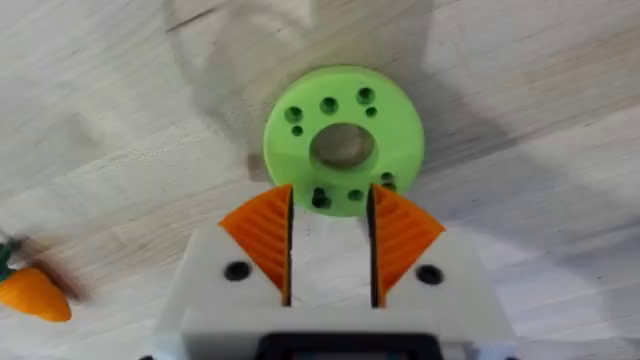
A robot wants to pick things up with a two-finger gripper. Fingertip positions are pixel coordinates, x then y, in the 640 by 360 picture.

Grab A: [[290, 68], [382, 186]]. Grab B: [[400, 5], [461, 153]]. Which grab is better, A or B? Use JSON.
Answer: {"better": "A", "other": "misses"}

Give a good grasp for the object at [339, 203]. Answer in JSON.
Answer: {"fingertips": [[248, 135], [344, 134]]}

